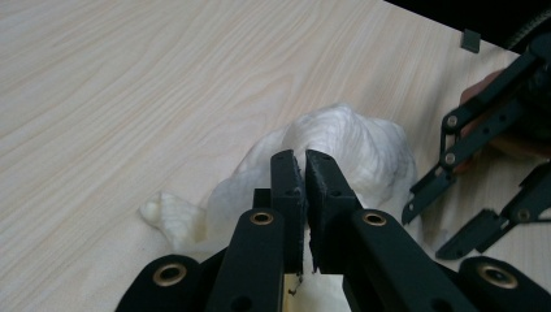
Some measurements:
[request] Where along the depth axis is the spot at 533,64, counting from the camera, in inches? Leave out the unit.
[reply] 6.0
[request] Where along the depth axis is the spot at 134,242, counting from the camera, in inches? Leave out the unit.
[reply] 6.4
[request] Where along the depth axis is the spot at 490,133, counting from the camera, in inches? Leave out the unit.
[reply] 6.1
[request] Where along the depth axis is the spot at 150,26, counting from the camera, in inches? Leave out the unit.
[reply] 10.8
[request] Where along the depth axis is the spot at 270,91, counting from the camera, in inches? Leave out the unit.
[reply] 9.7
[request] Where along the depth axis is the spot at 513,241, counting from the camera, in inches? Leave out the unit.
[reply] 7.9
